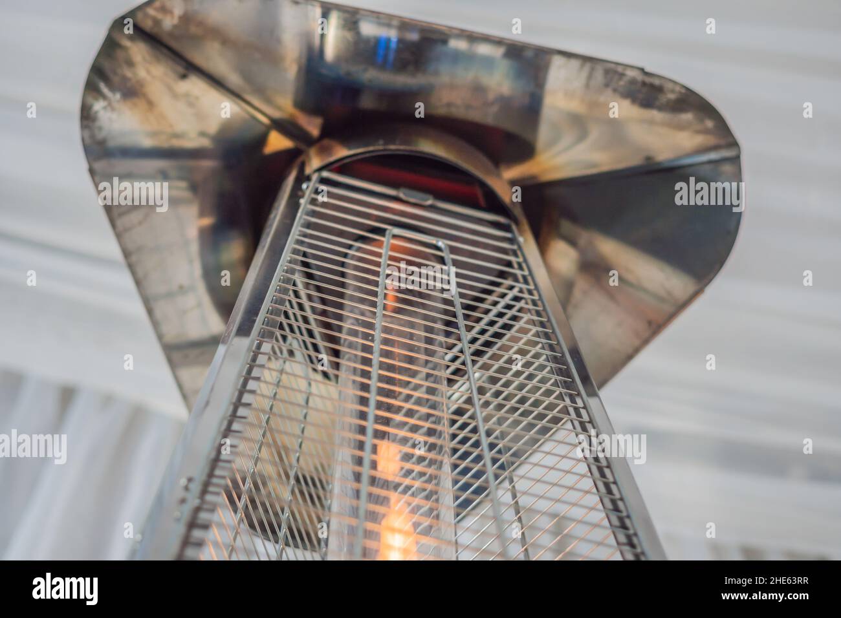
Prompt: What width must the gripper clear to close on the burner flame tube at pixel (390,417) (cm)? Return JSON.
Response: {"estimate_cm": 9.8}

Prompt: Please tell me the depth of the burner flame tube at pixel (390,417) as seen from the camera. Use cm. Return JSON.
Response: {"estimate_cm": 108.4}

